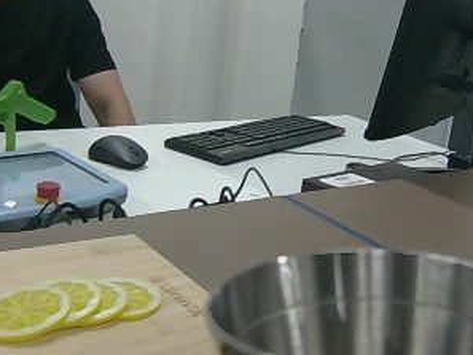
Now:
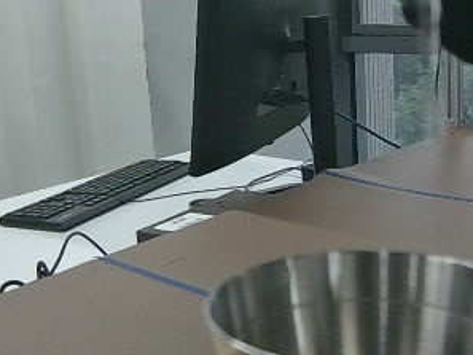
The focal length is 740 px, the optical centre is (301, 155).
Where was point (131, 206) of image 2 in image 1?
[284, 155]
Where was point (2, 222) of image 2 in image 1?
[167, 144]
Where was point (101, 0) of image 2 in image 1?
out of view
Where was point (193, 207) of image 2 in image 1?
[352, 169]
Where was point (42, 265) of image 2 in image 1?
[226, 190]
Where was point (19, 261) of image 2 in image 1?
[185, 183]
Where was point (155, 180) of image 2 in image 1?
[305, 136]
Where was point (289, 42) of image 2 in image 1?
out of view
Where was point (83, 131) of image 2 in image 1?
[228, 75]
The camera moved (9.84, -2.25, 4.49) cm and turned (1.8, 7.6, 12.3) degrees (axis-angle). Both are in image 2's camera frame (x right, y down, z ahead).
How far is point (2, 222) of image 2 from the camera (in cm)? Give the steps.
In image 1: (167, 144)
Lens distortion: small
Corrected for the turn = (167, 144) rotated by (-1.8, -7.6, -12.3) degrees = (66, 208)
Shift in x = 66 − 2 = 64 px
Pixels from centre = 66 − 301 = -235 px
Depth = (focal length × move right − pixels from centre × move ahead) / shift = (740 × 9.84 − (-235) × 4.49) / 64 = (7281.6 − (-1055.15)) / 64 = 8336.75 / 64 = 130.3 cm
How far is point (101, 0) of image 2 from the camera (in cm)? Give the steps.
In image 1: out of view, so can't triangulate
Depth ≈ 247.4 cm
